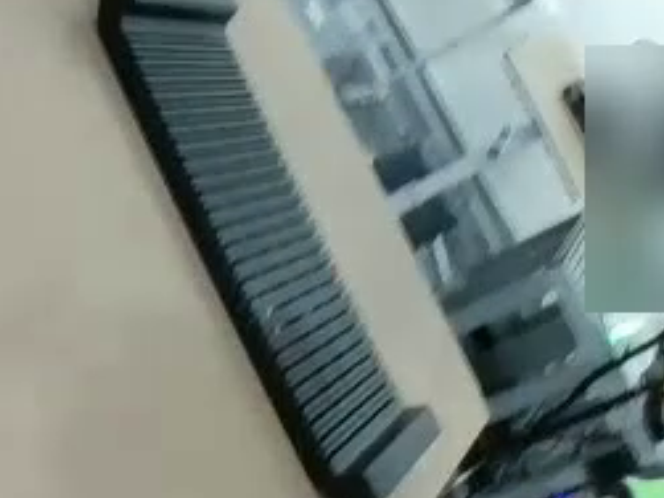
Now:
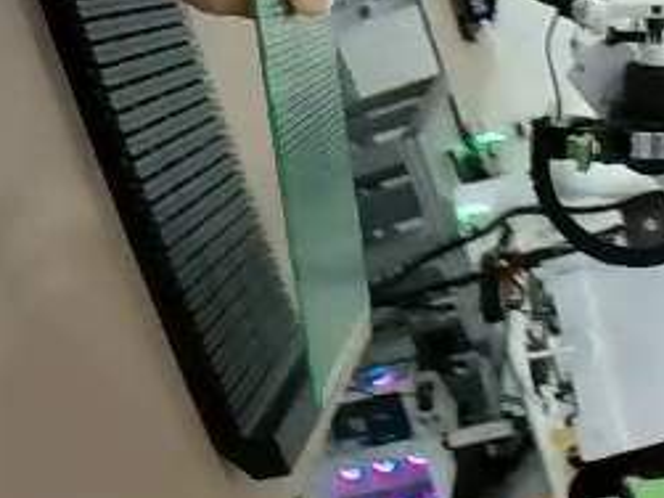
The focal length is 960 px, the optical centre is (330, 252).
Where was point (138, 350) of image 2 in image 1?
[236, 399]
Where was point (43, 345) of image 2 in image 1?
[146, 382]
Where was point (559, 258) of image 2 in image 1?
out of view
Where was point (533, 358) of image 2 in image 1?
out of view
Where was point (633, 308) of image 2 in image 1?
out of view
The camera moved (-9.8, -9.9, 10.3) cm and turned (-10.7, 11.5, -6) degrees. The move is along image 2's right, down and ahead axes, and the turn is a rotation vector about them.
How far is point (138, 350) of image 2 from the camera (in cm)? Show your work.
Same point in image 1: (236, 399)
Lens distortion: small
Without the rotation = (236, 399) rotated by (10.7, -11.5, 6) degrees = (31, 199)
Parallax in y = 199 − 350 = -151 px
Pixels from centre = 199 − 252 = -53 px
Depth = (focal length × move down − pixels from centre × move ahead) ÷ parallax = (960 × (-9.9) − (-53) × 10.3) ÷ (-151) = (-9504 − (-545.9)) ÷ (-151) = -8958.1 ÷ (-151) = 59.3 cm
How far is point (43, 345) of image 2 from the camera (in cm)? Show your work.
Same point in image 1: (146, 382)
Lens distortion: too large to triangulate
Depth by eye ≈ 50.0 cm
